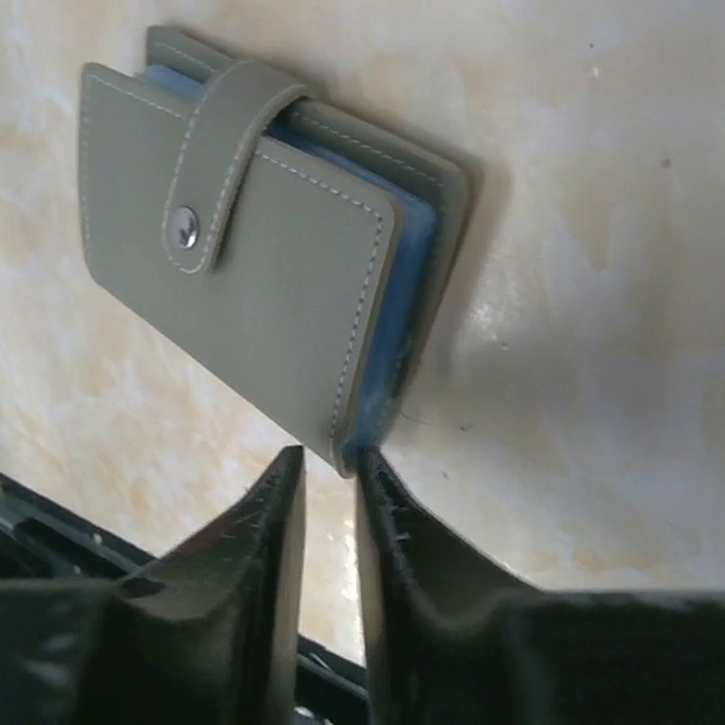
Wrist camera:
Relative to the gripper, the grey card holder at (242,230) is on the left.
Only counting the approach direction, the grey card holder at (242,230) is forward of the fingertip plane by 37 millimeters.
